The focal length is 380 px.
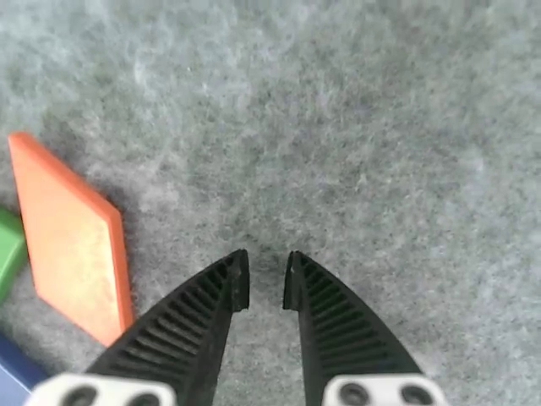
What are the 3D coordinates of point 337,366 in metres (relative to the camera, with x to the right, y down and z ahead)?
(0.012, 0.035, 0.082)

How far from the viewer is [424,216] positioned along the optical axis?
0.12 meters

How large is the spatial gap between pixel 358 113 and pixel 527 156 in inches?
2.15

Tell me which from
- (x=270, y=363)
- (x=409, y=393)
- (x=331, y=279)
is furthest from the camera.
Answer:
(x=270, y=363)

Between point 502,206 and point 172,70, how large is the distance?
0.11 metres

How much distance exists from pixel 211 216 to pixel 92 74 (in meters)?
0.05

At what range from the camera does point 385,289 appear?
12.7cm

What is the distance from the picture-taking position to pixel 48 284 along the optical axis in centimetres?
11.3

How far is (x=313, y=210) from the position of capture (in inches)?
4.73

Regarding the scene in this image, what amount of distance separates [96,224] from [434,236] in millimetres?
103

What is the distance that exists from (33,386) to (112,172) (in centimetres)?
7.4

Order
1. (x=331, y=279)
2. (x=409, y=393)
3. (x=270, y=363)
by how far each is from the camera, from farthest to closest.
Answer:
(x=270, y=363), (x=331, y=279), (x=409, y=393)

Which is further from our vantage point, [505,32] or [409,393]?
[505,32]

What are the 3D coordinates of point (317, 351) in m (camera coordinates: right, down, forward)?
(0.009, 0.033, 0.086)

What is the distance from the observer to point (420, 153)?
117mm

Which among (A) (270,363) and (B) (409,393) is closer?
(B) (409,393)

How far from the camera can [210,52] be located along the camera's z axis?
10.8cm

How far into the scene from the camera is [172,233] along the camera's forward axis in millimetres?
120

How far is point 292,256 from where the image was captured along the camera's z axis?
4.68 inches

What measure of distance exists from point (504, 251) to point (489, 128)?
4.1 centimetres

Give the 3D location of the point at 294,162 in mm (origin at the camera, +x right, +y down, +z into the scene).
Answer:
(5, -12, 116)

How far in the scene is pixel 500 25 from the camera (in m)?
0.11

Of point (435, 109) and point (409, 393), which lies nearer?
point (409, 393)
